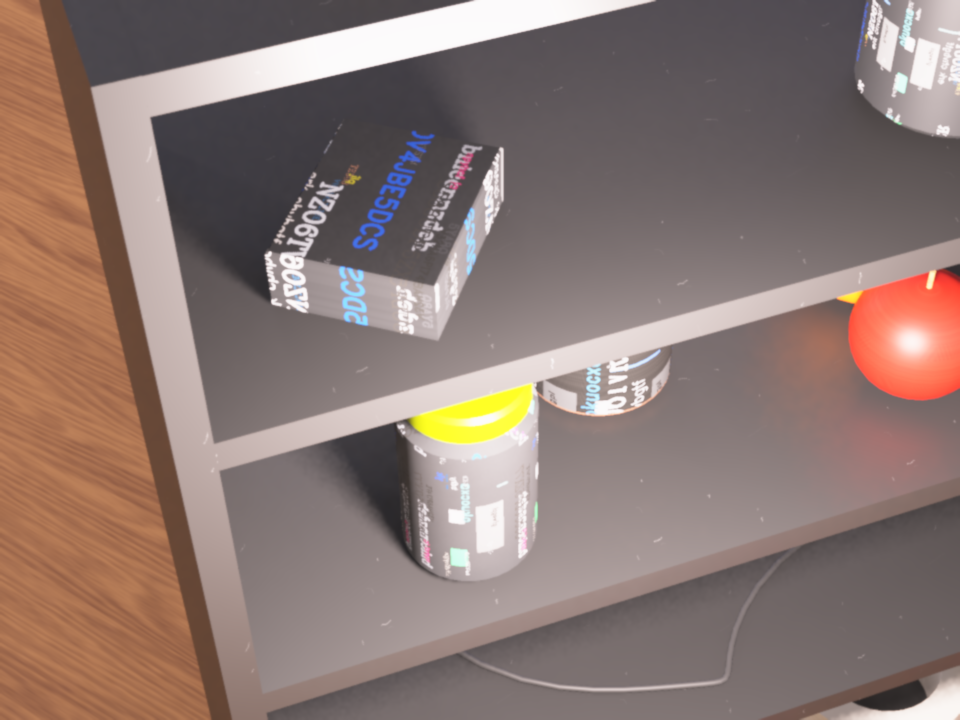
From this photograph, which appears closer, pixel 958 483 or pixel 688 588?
pixel 958 483

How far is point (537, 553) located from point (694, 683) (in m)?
0.183

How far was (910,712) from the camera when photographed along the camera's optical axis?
104.2cm

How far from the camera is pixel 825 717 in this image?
1.040 m

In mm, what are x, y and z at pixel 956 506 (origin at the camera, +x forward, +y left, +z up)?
(1004, -276, -85)

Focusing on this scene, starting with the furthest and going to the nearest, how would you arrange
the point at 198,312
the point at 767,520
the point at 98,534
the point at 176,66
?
the point at 98,534, the point at 767,520, the point at 198,312, the point at 176,66

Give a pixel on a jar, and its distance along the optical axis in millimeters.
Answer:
[470, 484], 718 millimeters

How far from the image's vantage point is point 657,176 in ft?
2.341

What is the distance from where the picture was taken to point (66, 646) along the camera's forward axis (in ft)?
3.804

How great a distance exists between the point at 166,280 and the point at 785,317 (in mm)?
417

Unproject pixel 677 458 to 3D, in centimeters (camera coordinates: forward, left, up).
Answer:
(82.1, -9.4, -4.7)

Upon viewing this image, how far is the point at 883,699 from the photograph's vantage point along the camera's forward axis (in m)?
1.104

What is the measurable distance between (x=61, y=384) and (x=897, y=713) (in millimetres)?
666

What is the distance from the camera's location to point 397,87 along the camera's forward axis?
29.81 inches

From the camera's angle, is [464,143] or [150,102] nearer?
[150,102]

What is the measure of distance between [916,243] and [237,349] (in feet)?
0.880

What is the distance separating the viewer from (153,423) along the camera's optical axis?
2.334 ft

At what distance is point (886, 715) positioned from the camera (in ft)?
3.414
